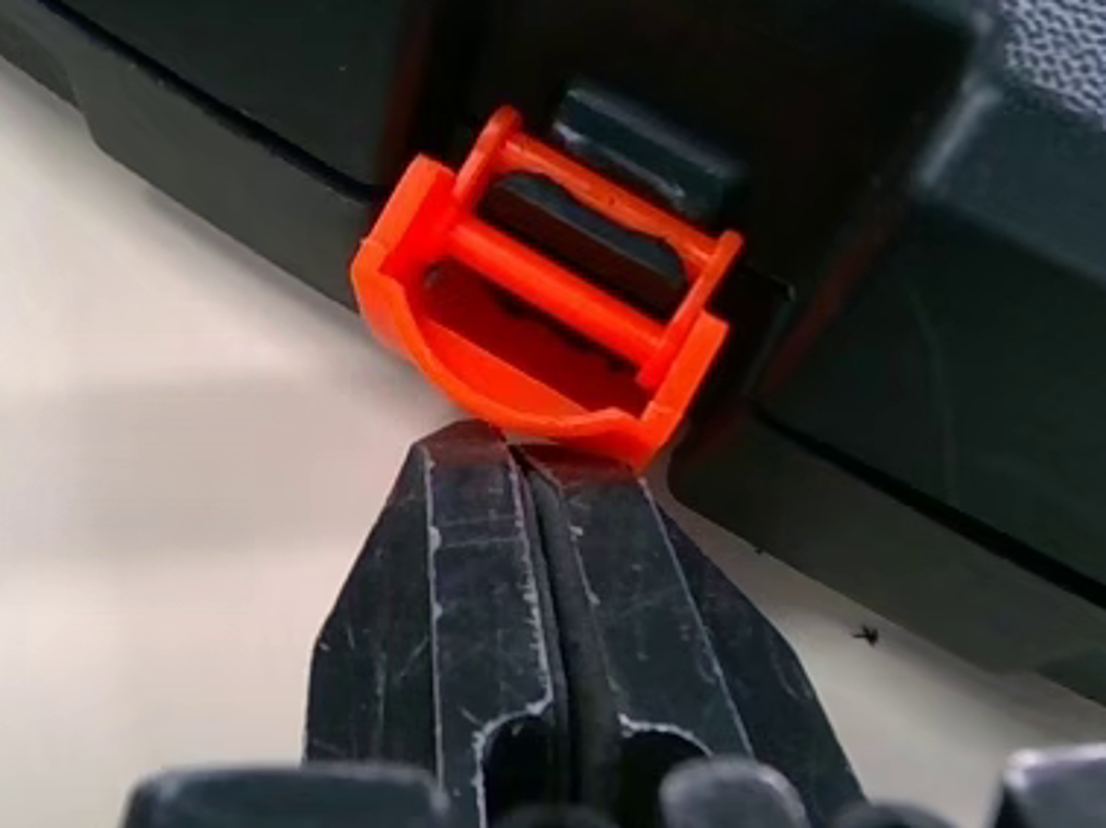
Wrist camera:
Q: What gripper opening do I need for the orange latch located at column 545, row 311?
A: 2.9 cm
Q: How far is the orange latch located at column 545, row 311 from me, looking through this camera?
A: 9.5 cm
